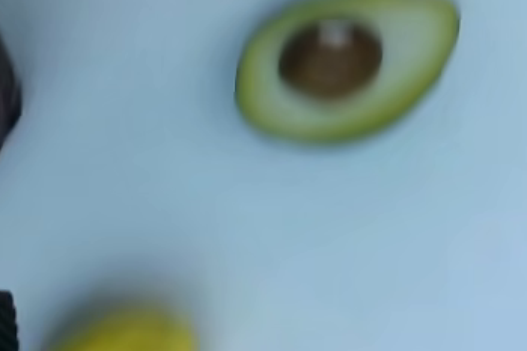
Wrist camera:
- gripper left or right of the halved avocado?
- Left
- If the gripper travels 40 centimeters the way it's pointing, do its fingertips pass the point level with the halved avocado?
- Yes
